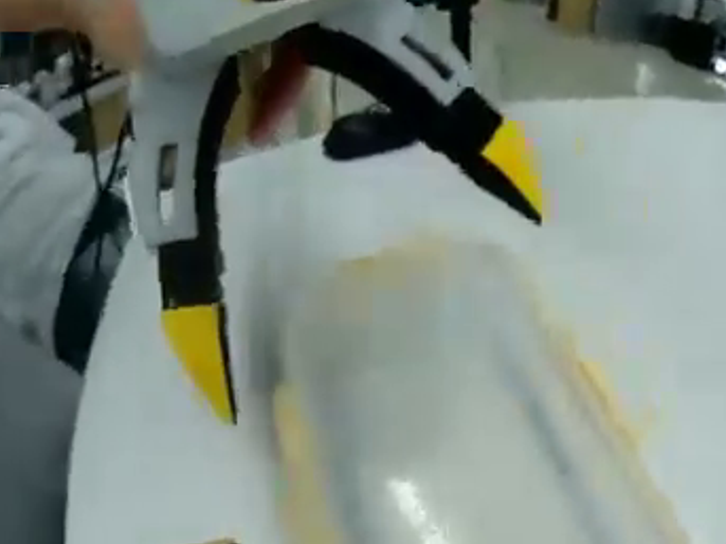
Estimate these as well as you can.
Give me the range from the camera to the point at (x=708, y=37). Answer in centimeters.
Close to 311.0 cm.
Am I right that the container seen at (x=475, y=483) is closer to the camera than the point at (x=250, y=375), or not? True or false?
True.
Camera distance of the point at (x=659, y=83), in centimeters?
Roughly 280.6 cm from the viewpoint.
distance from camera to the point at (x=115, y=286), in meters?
Its depth is about 0.372 m.
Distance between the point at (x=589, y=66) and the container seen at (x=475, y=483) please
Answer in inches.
Around 151.7 in, point to point.
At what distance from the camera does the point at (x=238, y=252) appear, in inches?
Estimated at 14.3 in.
